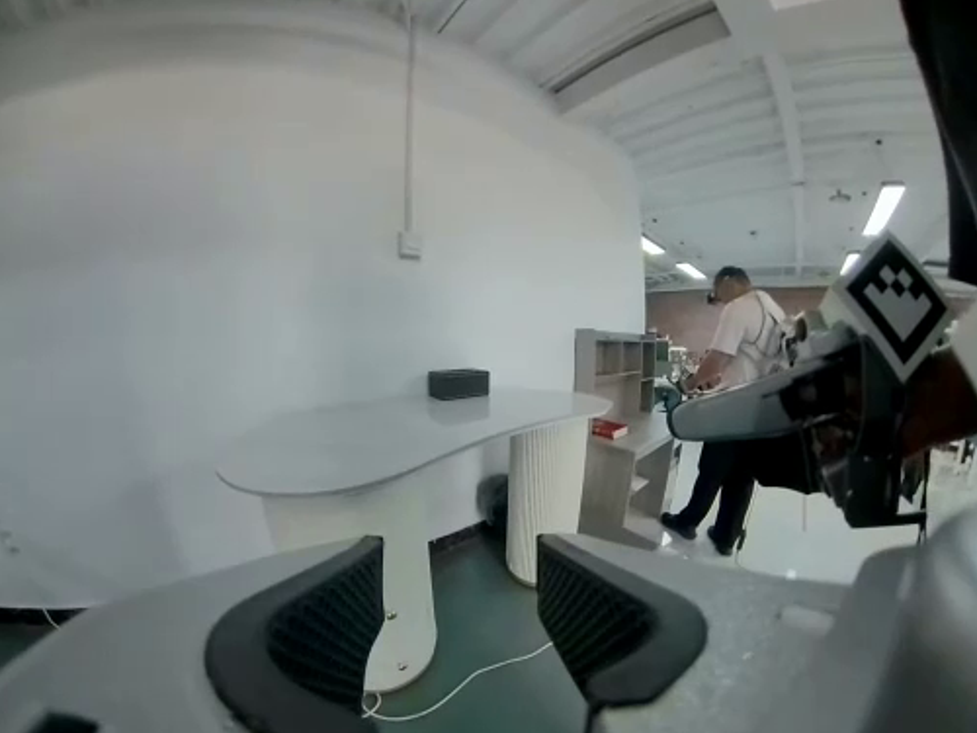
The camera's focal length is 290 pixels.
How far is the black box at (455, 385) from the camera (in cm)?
111.6
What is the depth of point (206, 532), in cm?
78.2
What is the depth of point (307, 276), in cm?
88.5
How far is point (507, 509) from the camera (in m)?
1.276
